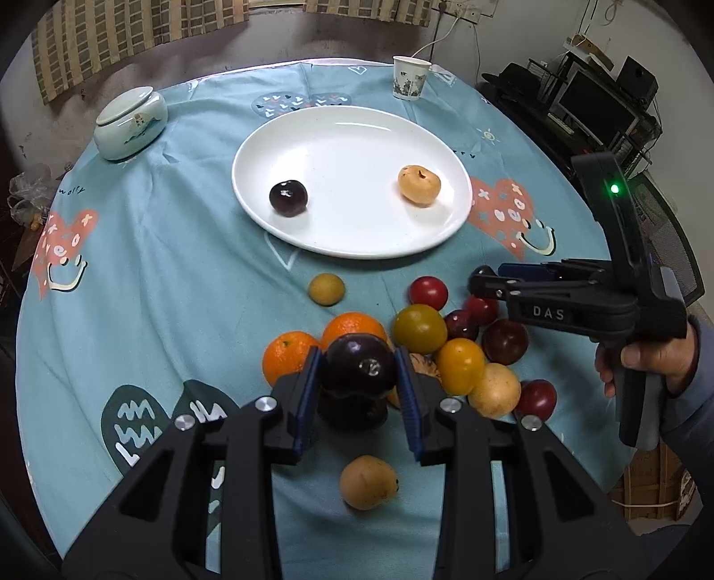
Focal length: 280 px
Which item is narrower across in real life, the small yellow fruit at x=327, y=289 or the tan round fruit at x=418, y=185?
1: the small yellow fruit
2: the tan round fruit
1
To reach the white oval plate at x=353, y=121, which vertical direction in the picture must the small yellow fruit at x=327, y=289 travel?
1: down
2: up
2
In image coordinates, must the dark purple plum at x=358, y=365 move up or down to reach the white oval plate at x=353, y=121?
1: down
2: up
2
